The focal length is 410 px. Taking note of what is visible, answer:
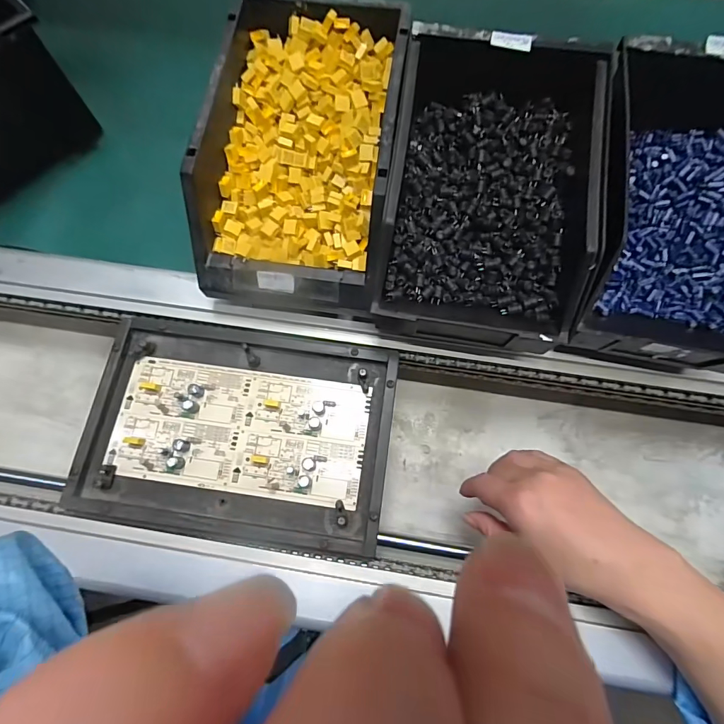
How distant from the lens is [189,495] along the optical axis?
0.34 m

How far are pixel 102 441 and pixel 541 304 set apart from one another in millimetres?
384

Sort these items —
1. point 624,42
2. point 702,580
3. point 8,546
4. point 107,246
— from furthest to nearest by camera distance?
1. point 107,246
2. point 624,42
3. point 702,580
4. point 8,546

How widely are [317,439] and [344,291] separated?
0.13 m

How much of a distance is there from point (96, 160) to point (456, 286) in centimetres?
41.4

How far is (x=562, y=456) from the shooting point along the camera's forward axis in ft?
1.48

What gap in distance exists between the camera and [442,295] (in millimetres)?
329

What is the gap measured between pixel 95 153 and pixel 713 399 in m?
0.66

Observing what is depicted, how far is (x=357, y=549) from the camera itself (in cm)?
31.6

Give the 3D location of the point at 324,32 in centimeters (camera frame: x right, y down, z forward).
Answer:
(-3.1, -27.9, 34.4)

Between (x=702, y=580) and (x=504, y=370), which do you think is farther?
(x=504, y=370)

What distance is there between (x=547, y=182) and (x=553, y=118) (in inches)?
2.50

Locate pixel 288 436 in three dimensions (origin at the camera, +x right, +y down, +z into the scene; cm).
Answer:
(-6.3, 6.5, 35.2)

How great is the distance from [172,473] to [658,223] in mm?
474

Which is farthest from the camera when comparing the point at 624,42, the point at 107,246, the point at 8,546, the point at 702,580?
the point at 107,246

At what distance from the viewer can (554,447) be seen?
1.482 feet

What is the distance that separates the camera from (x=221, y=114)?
1.084ft

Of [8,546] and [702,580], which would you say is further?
[702,580]

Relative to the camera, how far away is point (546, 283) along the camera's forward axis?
0.32 m

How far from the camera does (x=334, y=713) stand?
0.08 metres

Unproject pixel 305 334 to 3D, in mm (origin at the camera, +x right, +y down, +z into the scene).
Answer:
(-54, -26, 386)

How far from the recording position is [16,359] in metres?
0.49

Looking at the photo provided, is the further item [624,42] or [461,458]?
[461,458]
